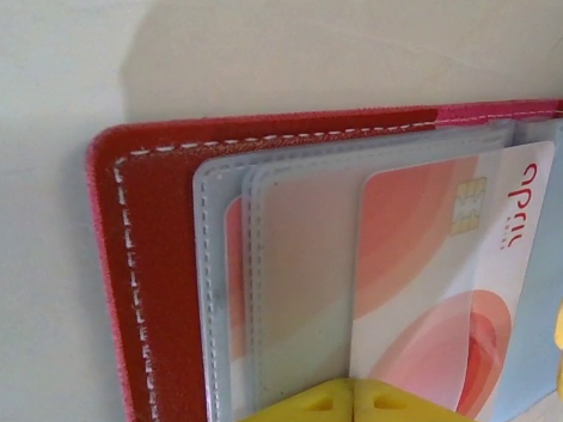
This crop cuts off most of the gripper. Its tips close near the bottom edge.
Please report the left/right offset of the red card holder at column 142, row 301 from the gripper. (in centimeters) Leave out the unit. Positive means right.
-3.0
